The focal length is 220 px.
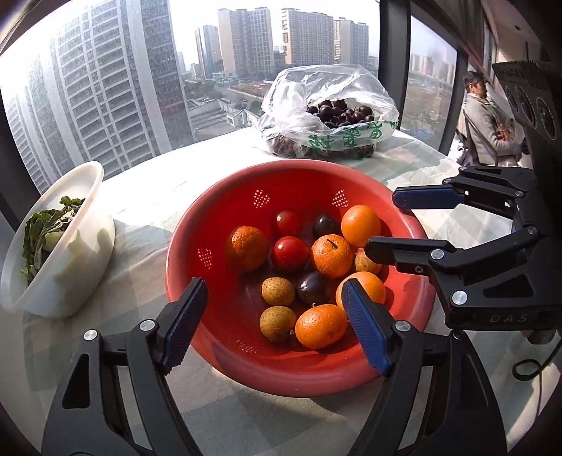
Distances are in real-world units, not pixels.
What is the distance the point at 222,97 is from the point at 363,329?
0.507 metres

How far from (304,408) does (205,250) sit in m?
0.146

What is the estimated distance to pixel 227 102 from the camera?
0.439 metres

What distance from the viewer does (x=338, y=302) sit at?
0.149 metres

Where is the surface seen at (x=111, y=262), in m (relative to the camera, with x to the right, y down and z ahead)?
(-0.193, 0.044, 0.202)

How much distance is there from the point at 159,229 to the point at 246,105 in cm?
38.3

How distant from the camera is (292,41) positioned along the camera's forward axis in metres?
0.399

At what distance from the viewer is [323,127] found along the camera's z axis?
0.872 feet

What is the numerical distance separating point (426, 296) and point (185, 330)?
141 millimetres

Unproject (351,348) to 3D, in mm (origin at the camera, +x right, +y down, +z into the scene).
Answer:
(53, 85, 125)

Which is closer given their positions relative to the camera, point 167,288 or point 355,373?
point 355,373

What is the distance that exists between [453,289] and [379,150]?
0.339 m

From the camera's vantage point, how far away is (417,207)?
144mm

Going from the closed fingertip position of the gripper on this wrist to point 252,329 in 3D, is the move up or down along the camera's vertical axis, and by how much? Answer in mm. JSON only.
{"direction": "down", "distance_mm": 44}

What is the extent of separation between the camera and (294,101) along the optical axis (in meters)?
0.275

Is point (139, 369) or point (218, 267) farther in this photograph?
point (218, 267)

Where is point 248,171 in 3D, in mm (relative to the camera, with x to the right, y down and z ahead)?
(-24, -51, 199)

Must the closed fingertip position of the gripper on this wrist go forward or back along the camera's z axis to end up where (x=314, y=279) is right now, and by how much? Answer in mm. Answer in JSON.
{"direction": "forward", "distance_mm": 32}

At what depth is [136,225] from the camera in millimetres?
242

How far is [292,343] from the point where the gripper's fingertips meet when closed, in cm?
5.5

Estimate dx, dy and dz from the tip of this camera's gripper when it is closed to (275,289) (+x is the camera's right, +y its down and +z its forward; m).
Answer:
(0.002, 0.013, 0.027)

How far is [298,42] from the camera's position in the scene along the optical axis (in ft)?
1.332

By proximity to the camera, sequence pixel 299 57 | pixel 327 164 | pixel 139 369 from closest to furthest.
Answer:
1. pixel 139 369
2. pixel 327 164
3. pixel 299 57

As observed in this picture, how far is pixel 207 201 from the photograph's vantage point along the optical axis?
17.8 centimetres

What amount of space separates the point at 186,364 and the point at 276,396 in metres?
0.074

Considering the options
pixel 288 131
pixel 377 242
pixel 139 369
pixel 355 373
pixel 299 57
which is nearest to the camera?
pixel 139 369

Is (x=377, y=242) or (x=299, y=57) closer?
(x=377, y=242)
